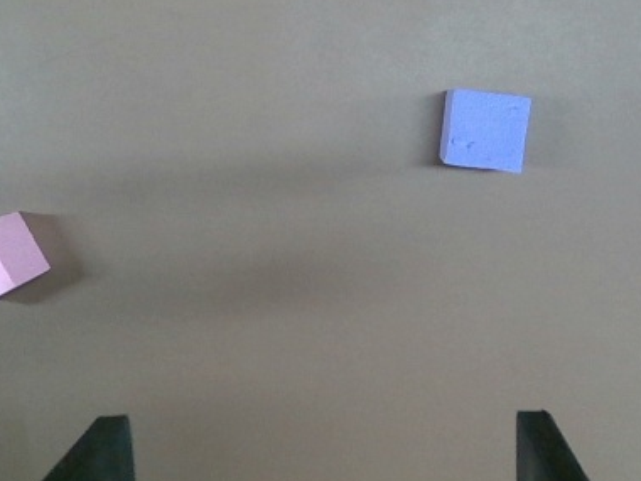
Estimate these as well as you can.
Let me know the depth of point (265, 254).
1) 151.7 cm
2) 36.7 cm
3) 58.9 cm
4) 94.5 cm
3
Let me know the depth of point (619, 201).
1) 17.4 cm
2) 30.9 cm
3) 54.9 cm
3
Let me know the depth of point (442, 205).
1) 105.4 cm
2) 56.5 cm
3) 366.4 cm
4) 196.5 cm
2
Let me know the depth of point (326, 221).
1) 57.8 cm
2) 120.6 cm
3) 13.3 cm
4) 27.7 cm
1
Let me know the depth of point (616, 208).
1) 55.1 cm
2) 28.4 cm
1
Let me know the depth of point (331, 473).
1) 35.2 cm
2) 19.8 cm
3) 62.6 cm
3
